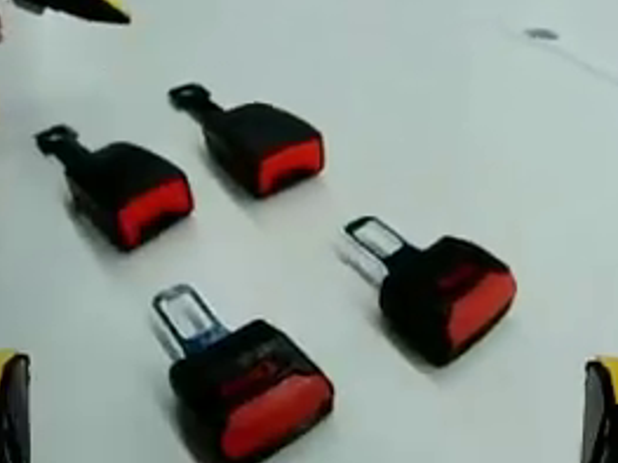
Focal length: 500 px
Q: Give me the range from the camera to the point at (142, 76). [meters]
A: 0.43 m.
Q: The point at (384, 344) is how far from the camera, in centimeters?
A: 23 cm.
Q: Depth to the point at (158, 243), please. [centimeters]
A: 28 cm.
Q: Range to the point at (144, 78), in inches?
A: 17 in.
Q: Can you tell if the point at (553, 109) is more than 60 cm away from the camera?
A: No.
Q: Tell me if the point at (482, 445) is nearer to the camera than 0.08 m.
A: No.
